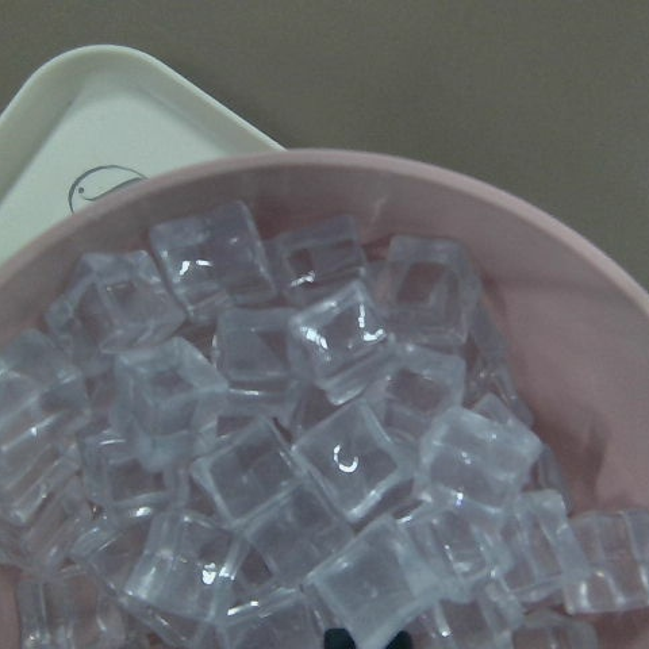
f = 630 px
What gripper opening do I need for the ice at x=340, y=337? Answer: Roughly 25 millimetres.
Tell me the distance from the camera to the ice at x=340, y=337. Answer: Roughly 160 millimetres.
